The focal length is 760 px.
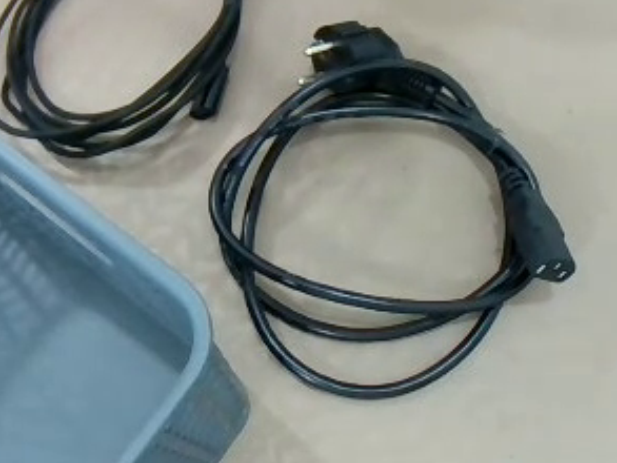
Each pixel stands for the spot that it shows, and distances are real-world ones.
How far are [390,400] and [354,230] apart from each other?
0.086 meters

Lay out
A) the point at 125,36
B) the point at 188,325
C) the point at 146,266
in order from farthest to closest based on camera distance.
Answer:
the point at 125,36 → the point at 188,325 → the point at 146,266

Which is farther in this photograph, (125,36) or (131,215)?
(125,36)

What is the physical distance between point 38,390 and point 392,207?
20.0 centimetres

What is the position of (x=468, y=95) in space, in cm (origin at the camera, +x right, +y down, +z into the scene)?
(8.4, -7.4, 39.7)

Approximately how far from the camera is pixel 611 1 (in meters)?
0.413

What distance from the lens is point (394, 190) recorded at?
380 millimetres

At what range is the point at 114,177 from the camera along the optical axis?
40.1 centimetres

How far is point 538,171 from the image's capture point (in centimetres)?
37.6

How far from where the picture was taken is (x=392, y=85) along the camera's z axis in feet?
1.272

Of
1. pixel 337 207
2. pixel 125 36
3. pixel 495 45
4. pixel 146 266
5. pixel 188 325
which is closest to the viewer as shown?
pixel 146 266

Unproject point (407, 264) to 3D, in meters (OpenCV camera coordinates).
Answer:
(0.048, 0.015, 0.364)

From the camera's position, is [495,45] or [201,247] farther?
[495,45]

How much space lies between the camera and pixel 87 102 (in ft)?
1.380

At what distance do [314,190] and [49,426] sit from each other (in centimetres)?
17.8

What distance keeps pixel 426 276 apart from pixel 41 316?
19.6 centimetres

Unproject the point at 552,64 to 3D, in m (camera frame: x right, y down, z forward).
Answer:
(0.132, -0.095, 0.399)

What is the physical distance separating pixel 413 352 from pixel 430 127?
12.0 cm

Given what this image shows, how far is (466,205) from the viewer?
37.3 cm

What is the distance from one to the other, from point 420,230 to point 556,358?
0.091 m

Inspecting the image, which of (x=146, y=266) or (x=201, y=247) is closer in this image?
(x=146, y=266)

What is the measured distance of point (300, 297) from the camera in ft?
1.196

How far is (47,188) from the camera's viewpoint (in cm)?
25.9
